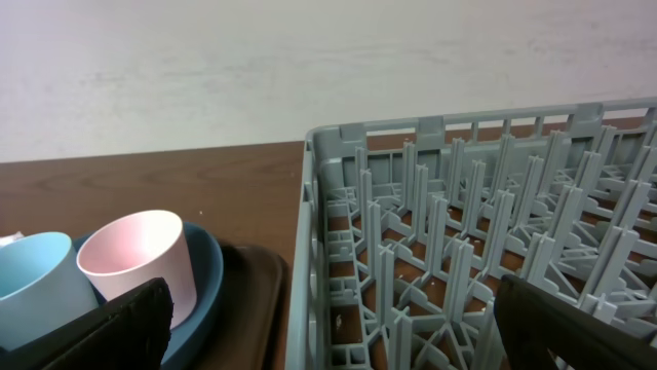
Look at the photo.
Q1. Quick check: fingertips to the light-blue cup, along the approach axis, how far?
a) 2.6 cm b) 5.2 cm c) 10.5 cm
A1. c)

Q2. What's the sideways correction so the jaws line up with the light-blue cup?
a) 19.6 cm right b) 19.6 cm left
A2. b)

